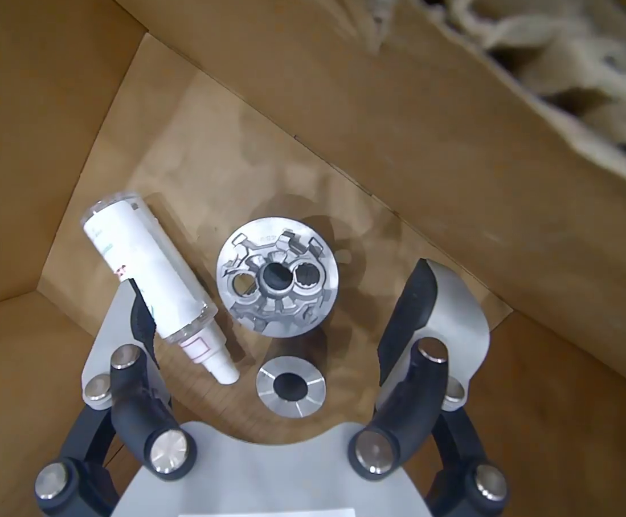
(1) Work out whether the small metal bushing at pixel (290, 386) or the spot at (222, 239) is the more distant one.
Solution: the spot at (222, 239)
(2) How far into the scene is the white bottle at pixel (151, 275), counting from the camera (cm)?
Solution: 15.1 centimeters
(3) If I'm looking through this camera, how far away is the spot at (9, 197) (cm)?
Solution: 13.6 centimeters
(4) is the spot at (117, 110) more distant from the lens than the spot at (558, 396)
True or false?
Solution: true
(5) So how far is the small metal bushing at pixel (290, 386) from the spot at (344, 430) (cm)?
Solution: 9.2 centimeters
